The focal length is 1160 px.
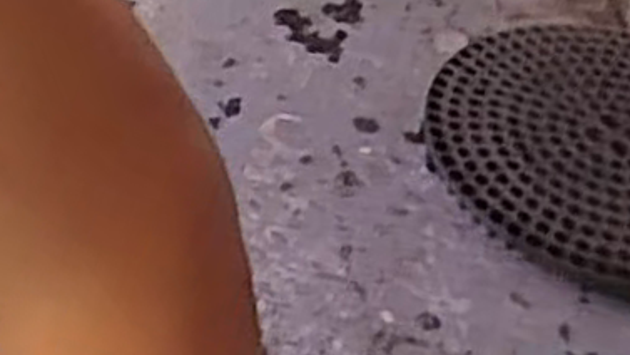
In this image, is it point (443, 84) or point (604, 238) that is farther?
point (443, 84)

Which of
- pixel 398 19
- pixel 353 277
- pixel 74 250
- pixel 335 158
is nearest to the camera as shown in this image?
pixel 74 250

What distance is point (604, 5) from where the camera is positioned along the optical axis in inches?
39.90

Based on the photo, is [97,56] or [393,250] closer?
[97,56]

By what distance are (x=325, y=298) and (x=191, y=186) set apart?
459 millimetres

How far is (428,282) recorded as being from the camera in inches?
29.94

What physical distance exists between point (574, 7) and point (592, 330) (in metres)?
0.363

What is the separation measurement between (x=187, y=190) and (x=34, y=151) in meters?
0.056

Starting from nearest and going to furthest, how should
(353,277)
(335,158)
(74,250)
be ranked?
(74,250) < (353,277) < (335,158)

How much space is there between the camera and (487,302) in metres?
0.761

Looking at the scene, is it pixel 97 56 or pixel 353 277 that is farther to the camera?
pixel 353 277

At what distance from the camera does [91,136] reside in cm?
25.5

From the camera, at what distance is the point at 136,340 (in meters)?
0.267

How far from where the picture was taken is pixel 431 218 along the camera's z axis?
80.7cm

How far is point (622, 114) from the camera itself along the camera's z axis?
0.854 metres

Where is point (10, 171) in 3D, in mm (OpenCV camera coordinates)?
(-62, -1, 235)

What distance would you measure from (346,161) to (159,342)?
56.4 cm

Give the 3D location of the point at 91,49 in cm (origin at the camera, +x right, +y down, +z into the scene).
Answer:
(-4.9, -2.8, 25.1)

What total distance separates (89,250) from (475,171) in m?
0.563

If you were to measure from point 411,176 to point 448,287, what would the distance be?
10.2cm

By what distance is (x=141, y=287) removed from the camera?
268mm

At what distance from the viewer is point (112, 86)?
262 mm

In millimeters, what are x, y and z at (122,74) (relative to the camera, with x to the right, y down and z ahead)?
(-44, -24, 264)
